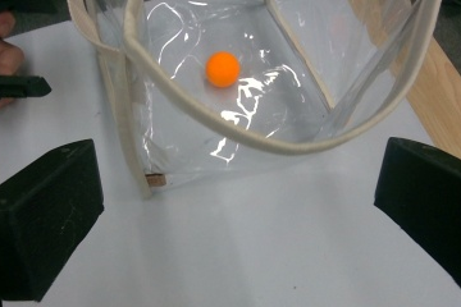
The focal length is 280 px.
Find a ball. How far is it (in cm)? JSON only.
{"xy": [223, 69], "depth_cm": 32.3}
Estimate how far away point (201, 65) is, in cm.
35.4
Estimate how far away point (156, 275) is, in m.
0.28
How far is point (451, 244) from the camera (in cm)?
6.8
